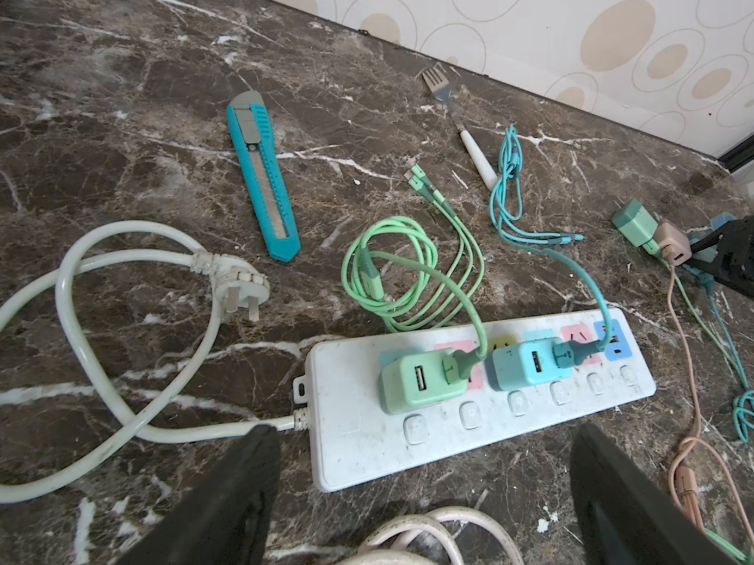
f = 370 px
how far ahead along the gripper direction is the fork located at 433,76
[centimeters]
The forward offset of the fork located at 433,76 from the gripper's fingertips along the gripper's pointing direction is 43.2 cm.
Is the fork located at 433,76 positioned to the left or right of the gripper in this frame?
In the photo, the fork located at 433,76 is found to the right of the gripper.
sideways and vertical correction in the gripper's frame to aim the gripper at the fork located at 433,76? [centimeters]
The in-plane displacement from the gripper axis to the fork located at 433,76 amounts to 2.0 cm right and 5.2 cm up.
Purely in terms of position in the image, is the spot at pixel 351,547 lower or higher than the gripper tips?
The spot at pixel 351,547 is lower in the image.
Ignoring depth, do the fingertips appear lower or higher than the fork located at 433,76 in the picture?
The fingertips are lower in the picture.
